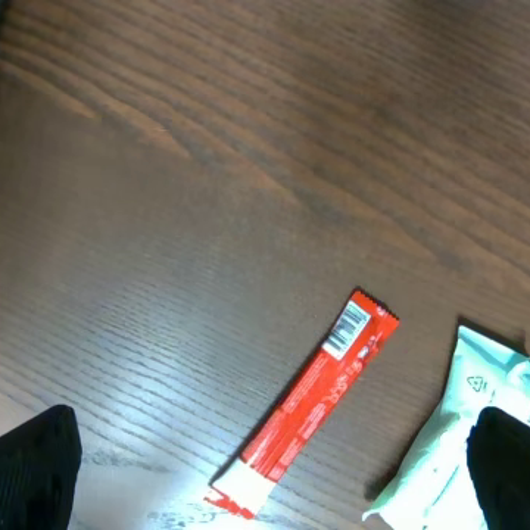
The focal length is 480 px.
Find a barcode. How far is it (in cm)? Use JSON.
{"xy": [352, 321], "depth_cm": 28.3}
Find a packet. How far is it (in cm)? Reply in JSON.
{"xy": [429, 499], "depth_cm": 27.0}
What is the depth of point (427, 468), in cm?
26.8
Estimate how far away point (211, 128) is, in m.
0.29
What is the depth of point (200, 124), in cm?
28.7
